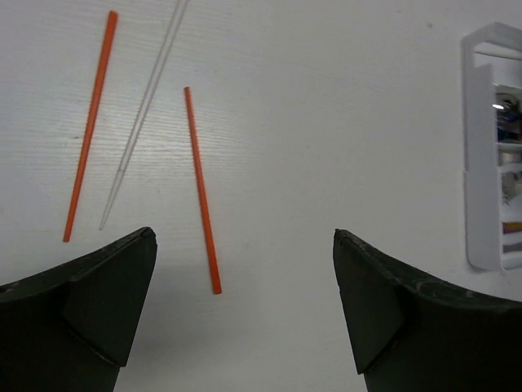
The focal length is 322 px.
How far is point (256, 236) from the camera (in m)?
0.311
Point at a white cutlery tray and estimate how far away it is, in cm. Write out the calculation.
Position in the image: (470, 147)
Endpoints: (491, 24), (491, 270)
Size in the image = 270 - 24 = 246 px
Physical size ≈ 32.1 cm
Depth = focal length · physical size / size in the image = 322 · 32.1 / 246 = 42.0 cm
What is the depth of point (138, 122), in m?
0.268
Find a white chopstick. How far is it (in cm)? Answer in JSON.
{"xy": [143, 114], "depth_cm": 27.0}
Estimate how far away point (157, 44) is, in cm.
27.5
